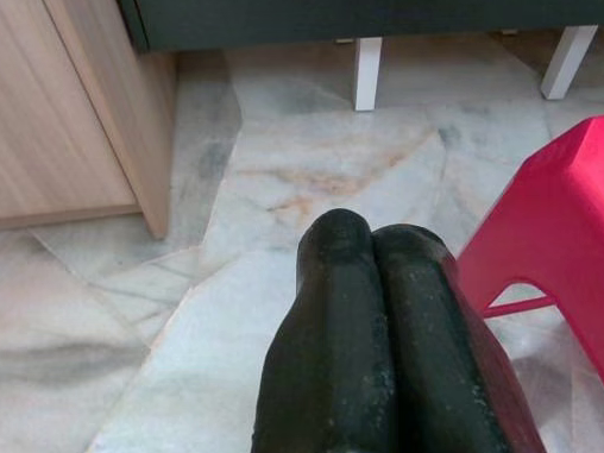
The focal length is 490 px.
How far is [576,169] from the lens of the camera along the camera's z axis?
24.3cm

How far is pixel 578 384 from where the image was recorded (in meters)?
0.61

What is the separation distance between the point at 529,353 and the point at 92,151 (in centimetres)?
61.9

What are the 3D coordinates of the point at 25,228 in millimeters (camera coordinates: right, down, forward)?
(-426, 3, 776)

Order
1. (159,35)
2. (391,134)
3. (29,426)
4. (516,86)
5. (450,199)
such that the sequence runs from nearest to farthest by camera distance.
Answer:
(29,426) < (159,35) < (450,199) < (391,134) < (516,86)

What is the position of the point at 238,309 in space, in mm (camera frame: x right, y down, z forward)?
(-89, 117, 694)

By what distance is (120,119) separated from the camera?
0.59m

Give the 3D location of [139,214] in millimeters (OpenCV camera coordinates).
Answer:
(-258, -19, 793)

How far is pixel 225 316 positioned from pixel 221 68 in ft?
1.87

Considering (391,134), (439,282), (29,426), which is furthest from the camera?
(391,134)

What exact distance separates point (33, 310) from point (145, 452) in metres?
0.26

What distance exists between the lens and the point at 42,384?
63.6cm

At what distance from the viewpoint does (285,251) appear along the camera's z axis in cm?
75.1

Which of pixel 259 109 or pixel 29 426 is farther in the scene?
pixel 259 109

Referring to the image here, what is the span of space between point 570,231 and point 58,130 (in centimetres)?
53.7

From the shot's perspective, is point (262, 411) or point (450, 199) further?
point (450, 199)

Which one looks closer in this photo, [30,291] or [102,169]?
[102,169]

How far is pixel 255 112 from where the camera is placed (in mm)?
941

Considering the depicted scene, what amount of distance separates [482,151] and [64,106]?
67.5cm

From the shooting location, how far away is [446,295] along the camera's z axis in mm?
67

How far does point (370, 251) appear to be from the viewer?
81 millimetres

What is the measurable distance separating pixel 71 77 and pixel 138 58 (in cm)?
20.6

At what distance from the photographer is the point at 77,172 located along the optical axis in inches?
24.58
